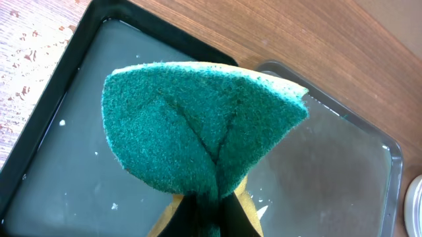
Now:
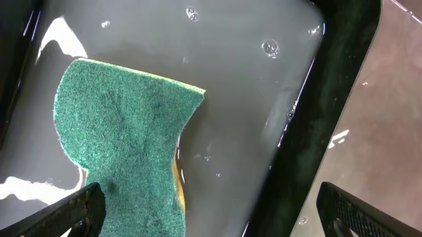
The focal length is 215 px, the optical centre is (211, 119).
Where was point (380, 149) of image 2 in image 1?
[276, 153]
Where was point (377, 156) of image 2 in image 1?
[275, 158]
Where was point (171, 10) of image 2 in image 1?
hidden
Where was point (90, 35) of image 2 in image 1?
[99, 83]
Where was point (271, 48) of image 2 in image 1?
hidden
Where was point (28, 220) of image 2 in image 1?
on the gripper
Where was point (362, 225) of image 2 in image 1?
on the gripper
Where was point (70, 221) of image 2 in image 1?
on the gripper
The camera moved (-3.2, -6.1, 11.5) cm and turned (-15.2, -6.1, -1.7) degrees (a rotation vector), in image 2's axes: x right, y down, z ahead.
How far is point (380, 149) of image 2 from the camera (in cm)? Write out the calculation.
Match in image 1: (276, 153)
Lens distortion: small
Without the rotation = (276, 153) rotated by (15.2, 6.1, 1.7) degrees = (301, 98)
Shift in x = 301 - 380 = -79 px
Pixels from centre = 301 - 211 = 90 px
Depth = (focal length * move right - pixels from centre * move ahead) / shift = (215 * (-3.2) - 90 * 11.5) / (-79) = (-688 - 1035) / (-79) = -1723 / (-79) = 21.8 cm
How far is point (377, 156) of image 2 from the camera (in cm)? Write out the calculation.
Match in image 1: (275, 158)
Lens distortion: small
Without the rotation = (275, 158) rotated by (15.2, 6.1, 1.7) degrees = (299, 103)
Shift in x = 299 - 377 = -78 px
Pixels from centre = 299 - 211 = 88 px
Depth = (focal length * move right - pixels from centre * move ahead) / shift = (215 * (-3.2) - 88 * 11.5) / (-78) = (-688 - 1012) / (-78) = -1700 / (-78) = 21.8 cm
